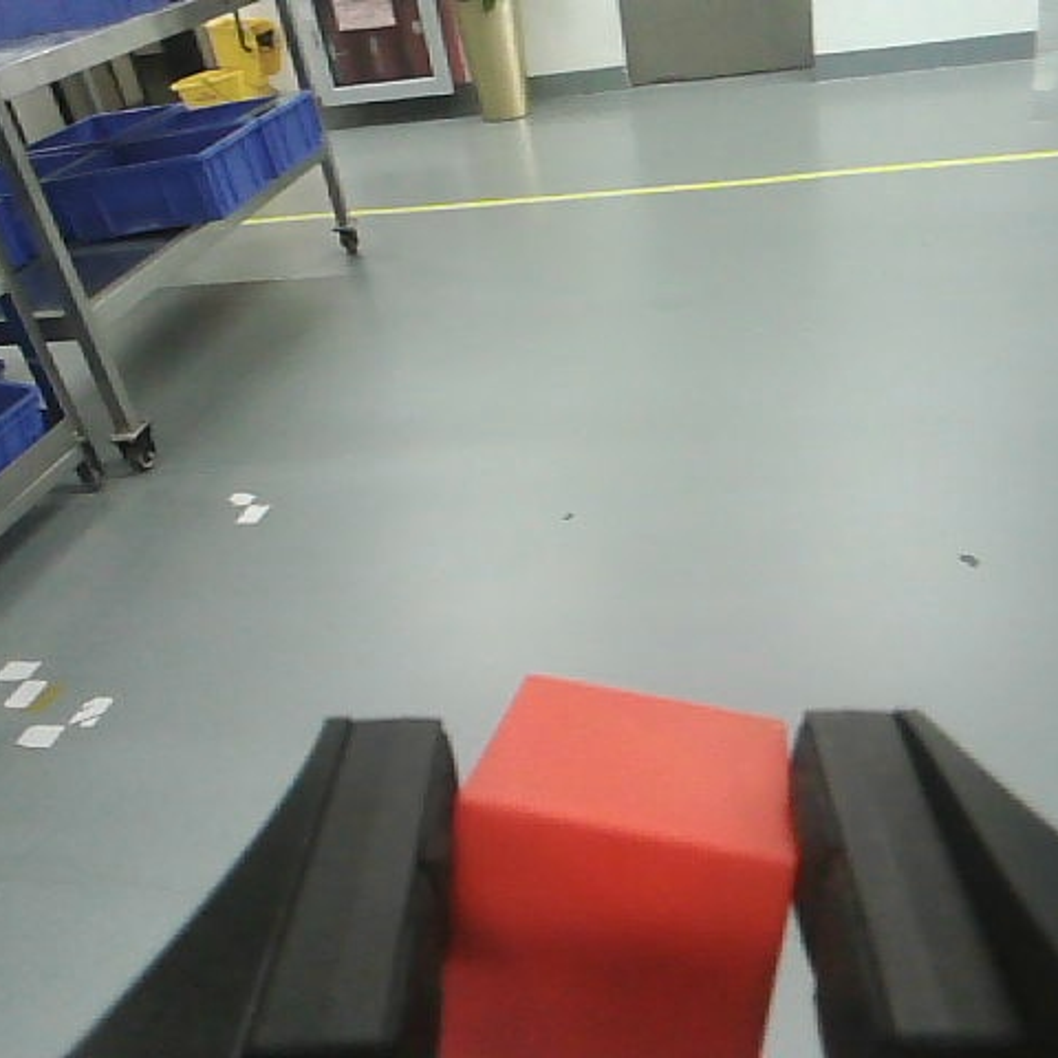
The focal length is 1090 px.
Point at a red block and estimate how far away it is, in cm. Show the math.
Pixel: (629, 854)
Endpoints: (457, 864), (792, 887)
Size in the image = √((792 - 457)² + (887 - 864)²) = 336 px
Real size ≈ 3.2 cm
Distance = focal length × real size / size in the image = 1090 × 3.2 / 336 = 10.4 cm
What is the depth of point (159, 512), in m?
2.258
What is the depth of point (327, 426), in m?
2.496
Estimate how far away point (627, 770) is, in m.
0.112
